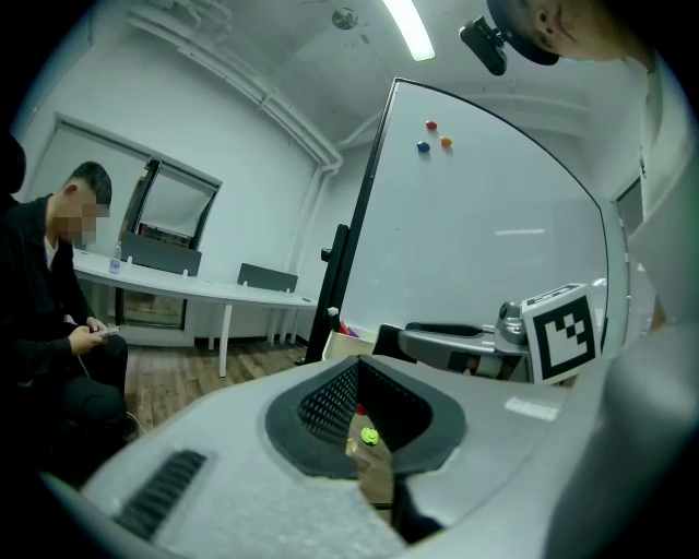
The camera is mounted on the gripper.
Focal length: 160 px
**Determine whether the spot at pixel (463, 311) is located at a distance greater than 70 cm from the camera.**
Nope.

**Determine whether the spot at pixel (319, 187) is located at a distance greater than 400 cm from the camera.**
Nope.

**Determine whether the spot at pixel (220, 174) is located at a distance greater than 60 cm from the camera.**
Yep.

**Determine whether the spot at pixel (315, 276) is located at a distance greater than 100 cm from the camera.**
Yep.

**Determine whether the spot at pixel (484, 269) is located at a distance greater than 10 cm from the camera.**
Yep.

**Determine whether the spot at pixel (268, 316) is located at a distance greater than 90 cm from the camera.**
Yep.

